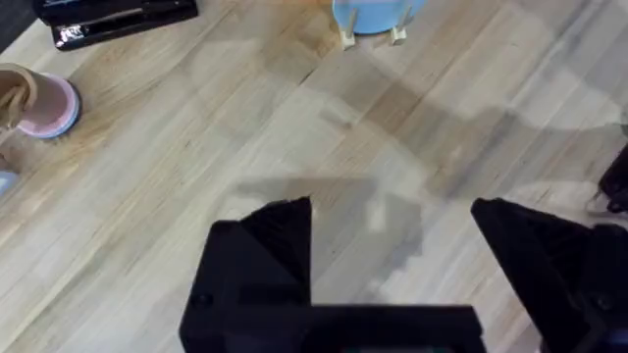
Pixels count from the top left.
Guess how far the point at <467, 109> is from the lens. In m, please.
0.473 metres

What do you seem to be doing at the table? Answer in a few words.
Tidying or picking up tabletop items

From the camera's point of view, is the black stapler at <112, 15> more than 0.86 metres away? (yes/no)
no

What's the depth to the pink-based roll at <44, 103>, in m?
0.408 metres

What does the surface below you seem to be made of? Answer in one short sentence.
It seems to be made of light-coloured wood.

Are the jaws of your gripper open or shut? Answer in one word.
Open

